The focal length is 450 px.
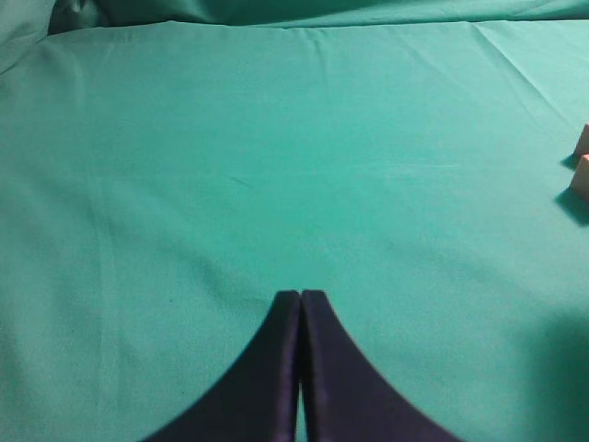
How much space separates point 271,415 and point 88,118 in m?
0.468

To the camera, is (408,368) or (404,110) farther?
(404,110)

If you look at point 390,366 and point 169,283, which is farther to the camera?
point 169,283

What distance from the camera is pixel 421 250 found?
1.016ft

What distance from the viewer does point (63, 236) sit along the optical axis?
0.339 metres

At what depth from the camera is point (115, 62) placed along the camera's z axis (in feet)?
1.853

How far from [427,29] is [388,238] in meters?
0.396

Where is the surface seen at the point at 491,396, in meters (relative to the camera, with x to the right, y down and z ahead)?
(0.100, 0.097, 0.232)

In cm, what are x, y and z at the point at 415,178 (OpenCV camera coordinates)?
(9.9, -2.3, 37.2)

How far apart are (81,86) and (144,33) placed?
6.09 inches

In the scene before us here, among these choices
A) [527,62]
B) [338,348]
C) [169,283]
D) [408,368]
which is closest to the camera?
[338,348]

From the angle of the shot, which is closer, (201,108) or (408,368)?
(408,368)

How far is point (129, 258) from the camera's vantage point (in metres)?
0.319

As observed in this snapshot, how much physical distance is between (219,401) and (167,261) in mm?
257

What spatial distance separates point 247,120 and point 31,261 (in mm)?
228

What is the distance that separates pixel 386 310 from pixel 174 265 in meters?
0.145

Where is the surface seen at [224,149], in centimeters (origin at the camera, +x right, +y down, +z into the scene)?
(-6.5, -5.2, 41.6)

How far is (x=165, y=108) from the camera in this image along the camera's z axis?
479 millimetres

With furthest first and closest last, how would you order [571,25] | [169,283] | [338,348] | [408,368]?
[571,25], [169,283], [408,368], [338,348]

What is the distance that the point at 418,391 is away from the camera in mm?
236

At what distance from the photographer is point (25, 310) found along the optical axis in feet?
0.950

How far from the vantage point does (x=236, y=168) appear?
1.286 ft

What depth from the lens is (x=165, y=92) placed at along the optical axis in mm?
504
